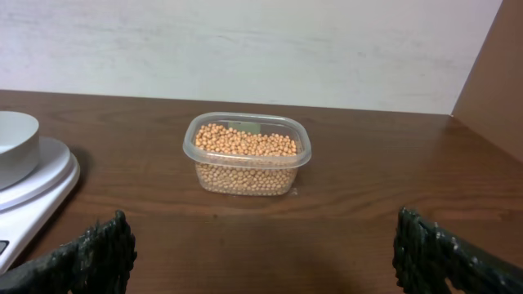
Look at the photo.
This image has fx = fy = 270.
I need to center on the bowl seen at (19, 123). Shift left or right?
Left
Quick one: fingertip distance to the white scale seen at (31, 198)?
0.301 m
Distance from the jaw tips to the bowl seen at (19, 123) along the approach axis?
0.201 m
